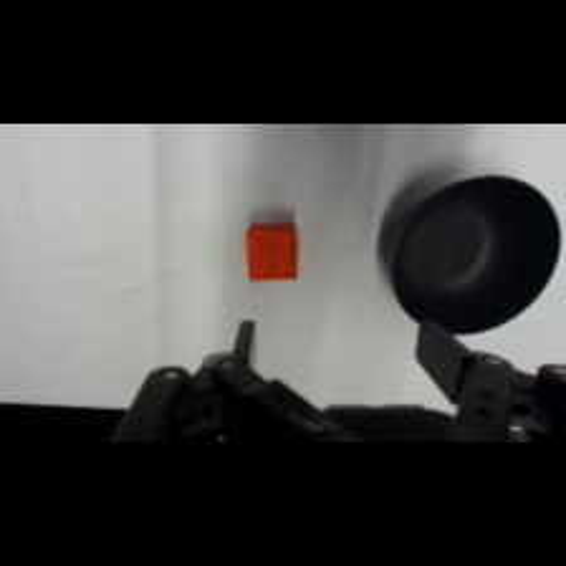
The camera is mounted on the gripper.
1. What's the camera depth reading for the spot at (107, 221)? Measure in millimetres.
369 mm.
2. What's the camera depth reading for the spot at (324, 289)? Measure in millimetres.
400 mm.
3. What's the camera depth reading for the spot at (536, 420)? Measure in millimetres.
105 mm.
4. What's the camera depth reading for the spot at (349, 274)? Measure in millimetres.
393 mm.
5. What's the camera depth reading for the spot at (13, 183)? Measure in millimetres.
354 mm.
